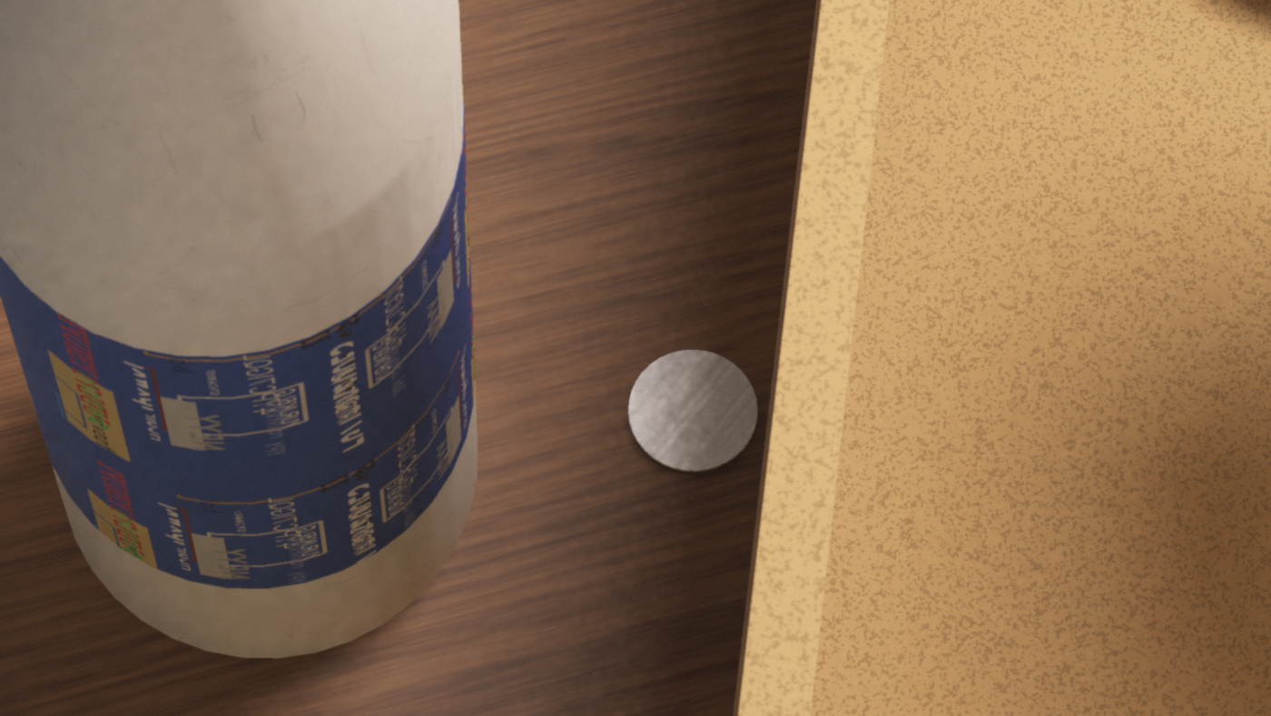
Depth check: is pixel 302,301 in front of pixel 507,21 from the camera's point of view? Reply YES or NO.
YES
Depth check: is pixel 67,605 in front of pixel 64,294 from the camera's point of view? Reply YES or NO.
NO
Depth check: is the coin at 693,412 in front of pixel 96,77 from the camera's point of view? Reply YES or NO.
NO
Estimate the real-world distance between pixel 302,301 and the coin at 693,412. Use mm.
Best guess: 179mm.
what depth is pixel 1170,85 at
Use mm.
The camera is 853mm from pixel 1170,85.
